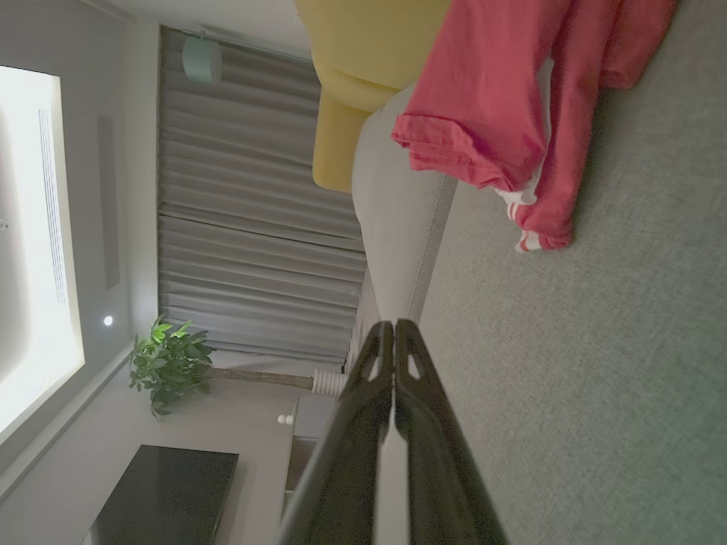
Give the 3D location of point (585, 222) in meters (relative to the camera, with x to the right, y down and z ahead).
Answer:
(0.102, -0.023, 0.165)

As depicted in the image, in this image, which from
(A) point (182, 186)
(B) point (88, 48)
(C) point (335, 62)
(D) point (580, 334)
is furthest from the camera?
(A) point (182, 186)

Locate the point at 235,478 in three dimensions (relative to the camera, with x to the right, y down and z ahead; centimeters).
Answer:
(-91.4, 146.3, 259.4)

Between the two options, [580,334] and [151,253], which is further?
[151,253]

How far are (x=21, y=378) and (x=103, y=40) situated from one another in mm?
2502

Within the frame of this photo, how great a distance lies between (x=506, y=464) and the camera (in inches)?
7.28

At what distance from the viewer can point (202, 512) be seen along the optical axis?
224.1 centimetres

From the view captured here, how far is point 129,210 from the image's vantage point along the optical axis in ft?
11.772

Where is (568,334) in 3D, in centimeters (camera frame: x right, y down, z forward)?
(9.3, 2.8, 16.1)

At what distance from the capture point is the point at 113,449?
268.7 centimetres

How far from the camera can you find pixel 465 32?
216 mm

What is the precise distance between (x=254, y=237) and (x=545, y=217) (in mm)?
3756

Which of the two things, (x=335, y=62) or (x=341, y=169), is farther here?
(x=341, y=169)

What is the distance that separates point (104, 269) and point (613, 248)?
160.25 inches

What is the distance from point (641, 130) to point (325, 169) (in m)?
2.872

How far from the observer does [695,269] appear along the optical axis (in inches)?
4.43

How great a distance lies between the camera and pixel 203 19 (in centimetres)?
256.7

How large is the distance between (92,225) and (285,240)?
1.554 m

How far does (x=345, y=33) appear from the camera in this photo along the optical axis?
2.767 feet

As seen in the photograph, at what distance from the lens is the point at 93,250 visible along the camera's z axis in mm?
3269

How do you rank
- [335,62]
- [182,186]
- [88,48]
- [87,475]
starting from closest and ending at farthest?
1. [335,62]
2. [87,475]
3. [88,48]
4. [182,186]

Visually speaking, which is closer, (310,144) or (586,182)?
(586,182)

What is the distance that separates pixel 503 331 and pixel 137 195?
13.164ft
